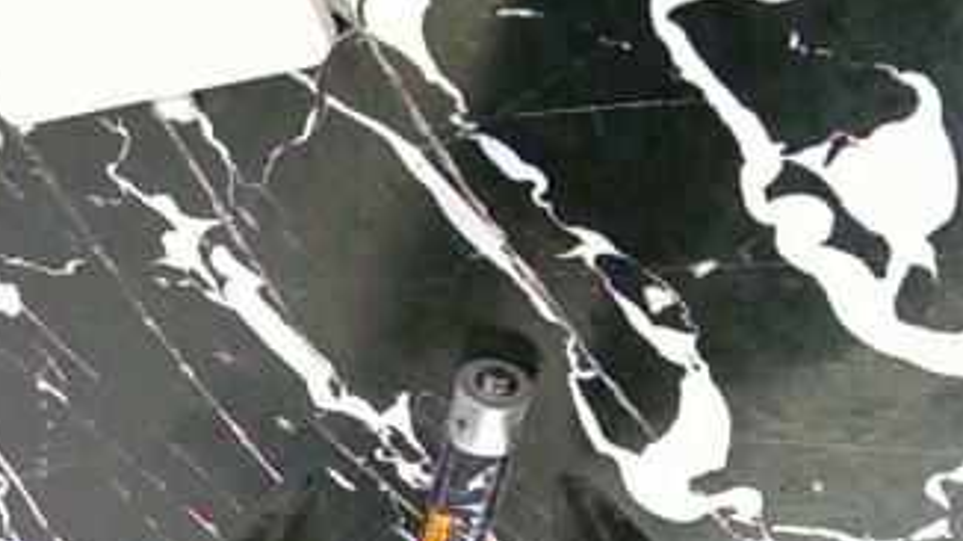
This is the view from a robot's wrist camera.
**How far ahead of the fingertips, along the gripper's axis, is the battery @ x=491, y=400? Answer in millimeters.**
Around 10mm

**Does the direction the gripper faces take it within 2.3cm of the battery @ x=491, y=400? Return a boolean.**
True

